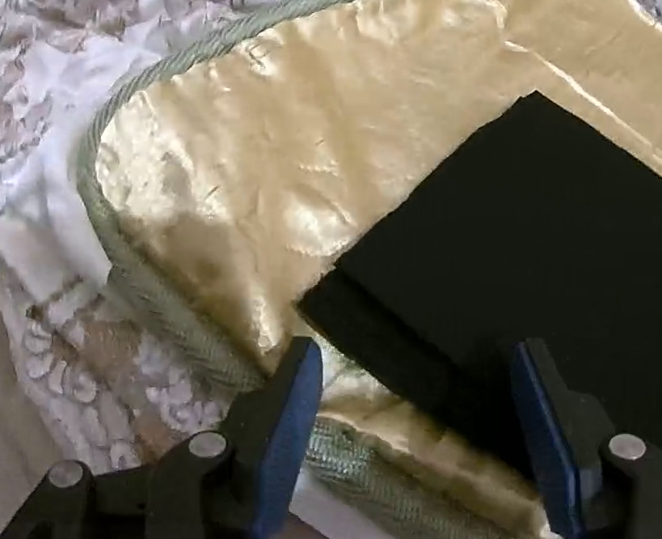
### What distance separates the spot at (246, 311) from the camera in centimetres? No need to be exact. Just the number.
13

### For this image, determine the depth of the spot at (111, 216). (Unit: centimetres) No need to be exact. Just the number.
13

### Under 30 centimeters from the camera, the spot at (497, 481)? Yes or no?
Yes.

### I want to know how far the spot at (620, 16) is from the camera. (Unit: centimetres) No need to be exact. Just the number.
33

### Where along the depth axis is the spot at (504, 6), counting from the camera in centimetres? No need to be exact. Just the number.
26

